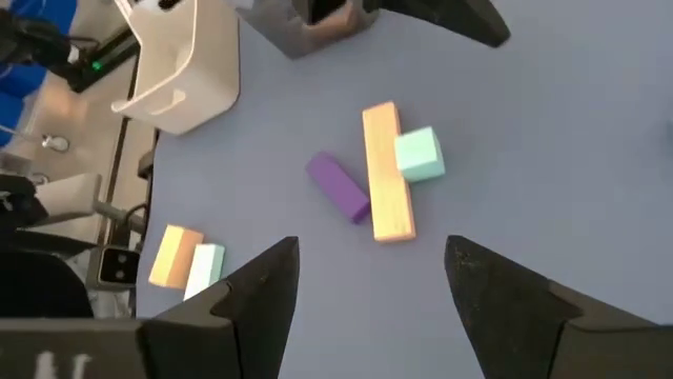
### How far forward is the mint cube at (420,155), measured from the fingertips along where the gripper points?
14.4 cm

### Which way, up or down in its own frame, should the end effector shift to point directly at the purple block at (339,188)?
down

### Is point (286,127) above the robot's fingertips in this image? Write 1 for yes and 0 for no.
1

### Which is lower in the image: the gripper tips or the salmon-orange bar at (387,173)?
the gripper tips

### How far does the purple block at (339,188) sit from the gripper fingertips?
18.2 cm

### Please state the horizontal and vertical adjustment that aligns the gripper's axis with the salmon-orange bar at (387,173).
2.8 cm to the right, 2.5 cm down

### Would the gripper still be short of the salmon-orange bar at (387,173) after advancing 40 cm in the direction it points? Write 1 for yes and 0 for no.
0

